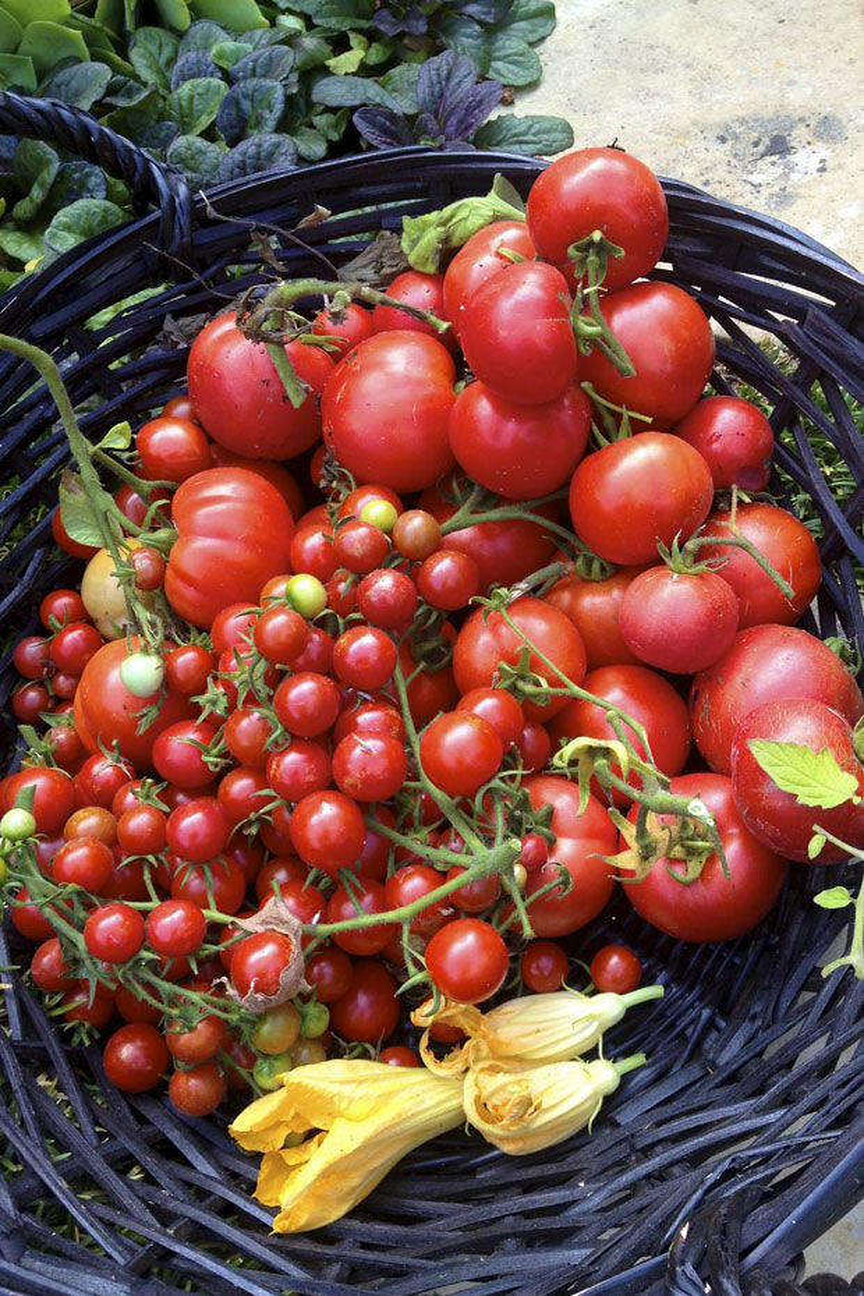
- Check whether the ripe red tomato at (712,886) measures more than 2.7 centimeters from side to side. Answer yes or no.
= Yes
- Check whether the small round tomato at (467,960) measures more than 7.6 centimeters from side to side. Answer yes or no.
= No
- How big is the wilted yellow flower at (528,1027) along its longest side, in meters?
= 0.098
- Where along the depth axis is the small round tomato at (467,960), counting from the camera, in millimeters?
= 631
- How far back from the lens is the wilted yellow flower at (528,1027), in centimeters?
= 68.4
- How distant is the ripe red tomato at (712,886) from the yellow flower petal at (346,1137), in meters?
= 0.174
